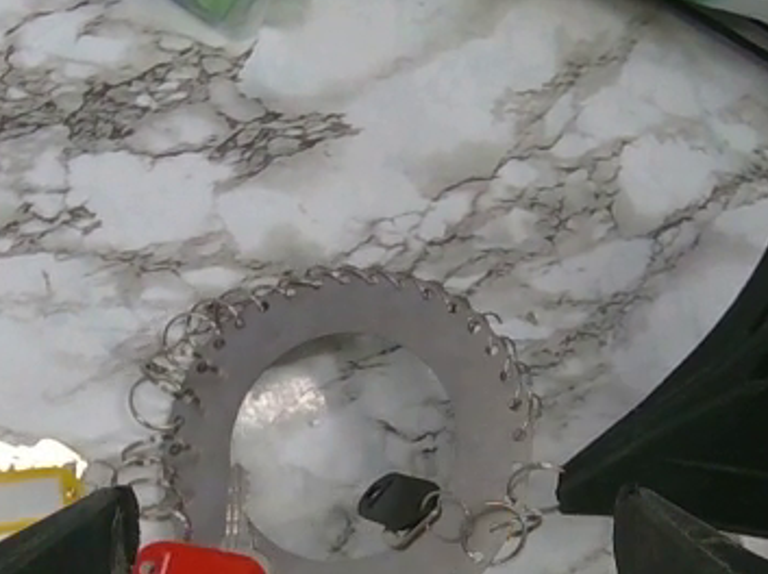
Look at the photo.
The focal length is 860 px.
**Question:** Trading the positions of the yellow key at x=7, y=501 and the black key at x=399, y=505, which of them, the black key at x=399, y=505 or the yellow key at x=7, y=501, moves to the right?
**Answer:** the yellow key

**Question:** Which side of the yellow key at x=7, y=501 do I put my fingers on to slide it farther from the gripper, right or left, in the camera view?
**Answer:** right

